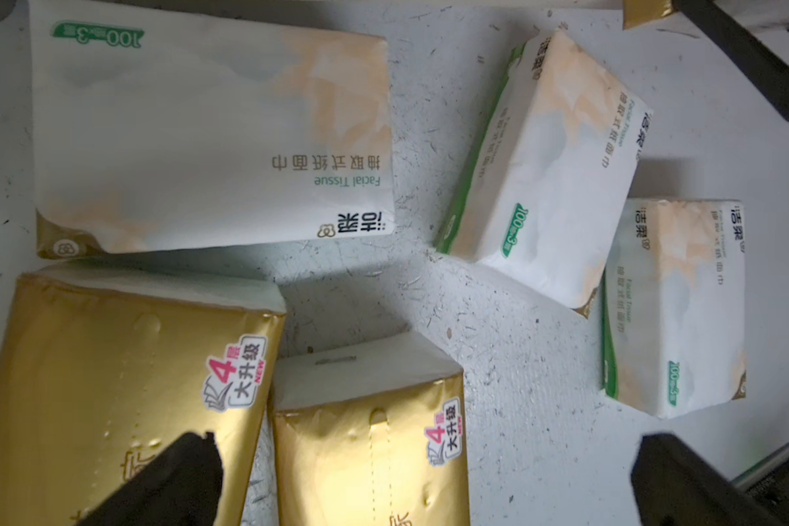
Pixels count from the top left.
Query: Should the gripper translate right or left in the image frame to increase separation from the white tissue box seen at (674,282)?
Result: left
Query: In this gripper-camera view, which is farther from the fingertips: the white pack seen at (213,128) or the gold tissue pack seen at (367,403)?
Result: white pack
Query: From the white tissue box seen at (674,282), which vertical direction in the image leads to the gold tissue pack seen at (367,403)? Say up or down.
Result: down
Query: If someone dragged the white pack seen at (213,128) to the white tissue box seen at (674,282), would that drag bring the object closer to the camera or farther from it?
Result: farther
